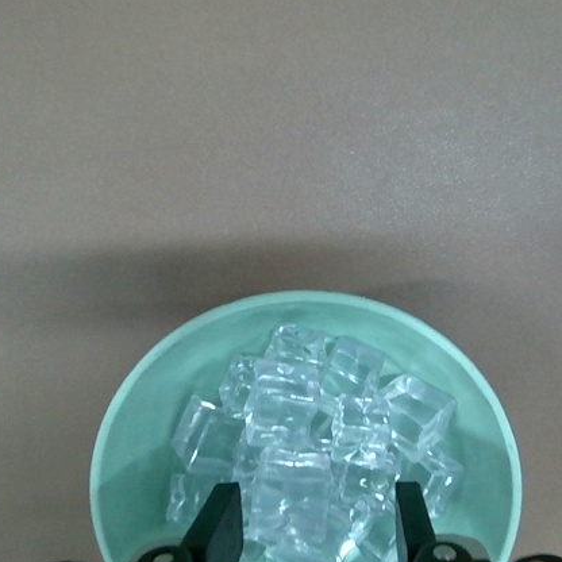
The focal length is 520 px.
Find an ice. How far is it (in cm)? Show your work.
Pixel: (422, 408)
Opposite edges: (387, 385), (439, 438)
Apparent size = sqrt((439 - 387)^2 + (438 - 385)^2) = 74 px
True size: about 2.7 cm
Depth = focal length * true size / apparent size = 520 * 2.7 / 74 = 19.0 cm
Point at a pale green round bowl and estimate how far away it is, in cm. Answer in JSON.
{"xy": [130, 469], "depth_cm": 17.5}
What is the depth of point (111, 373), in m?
0.210
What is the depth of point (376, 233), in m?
0.201
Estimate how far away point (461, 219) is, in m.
0.201
